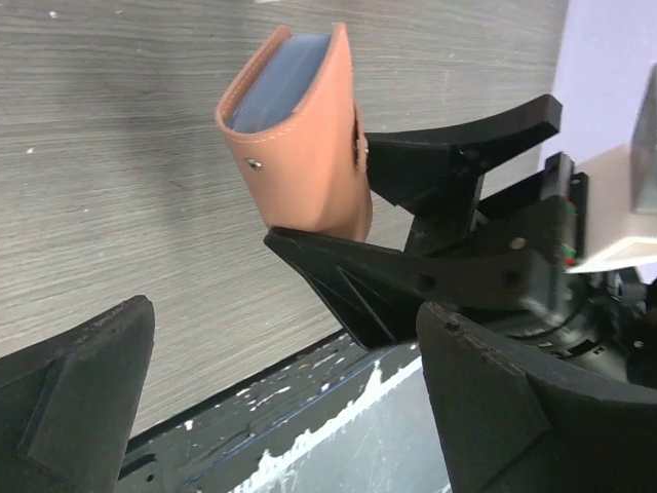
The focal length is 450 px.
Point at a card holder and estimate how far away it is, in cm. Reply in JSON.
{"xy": [288, 122], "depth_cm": 15.7}
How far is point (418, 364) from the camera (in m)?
0.65
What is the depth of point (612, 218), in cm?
16.6
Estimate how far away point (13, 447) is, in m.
0.07
